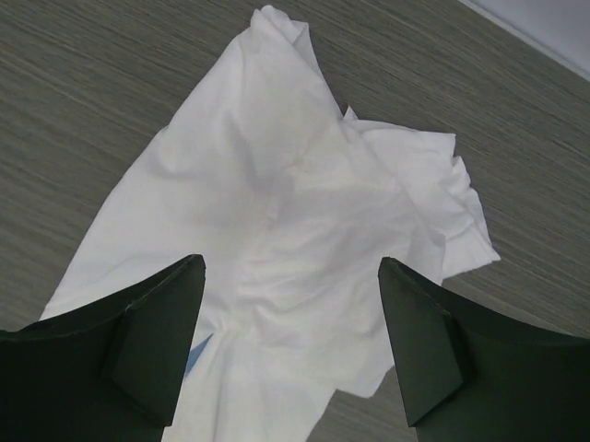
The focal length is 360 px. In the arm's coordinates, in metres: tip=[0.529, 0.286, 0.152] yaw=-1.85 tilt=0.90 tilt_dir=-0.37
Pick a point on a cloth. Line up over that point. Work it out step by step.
Cloth: at (293, 192)
Spot straight below the gripper: (275, 247)
Offset right in the image ~ 0.014 m
Offset up in the image ~ 0.041 m
Image right, in the arm's axes = (cos(yaw), sin(yaw)) = (cos(-1.85), sin(-1.85)) = (-0.276, -0.961)
Image up, in the arm's axes = (-sin(yaw), cos(yaw)) = (0.961, -0.276)
Move = offset right * image right + offset up * image up = 0.014 * (-0.276, -0.961) + 0.041 * (0.961, -0.276) = (0.036, -0.025) m
Goal = tip + move = (0.529, 0.286) + (0.036, -0.025) = (0.565, 0.261) m
Distance to move = sqrt(0.036**2 + (-0.025)**2) = 0.044 m
Lined up before the move (within 0.02 m)? 0.044 >= 0.02, so no
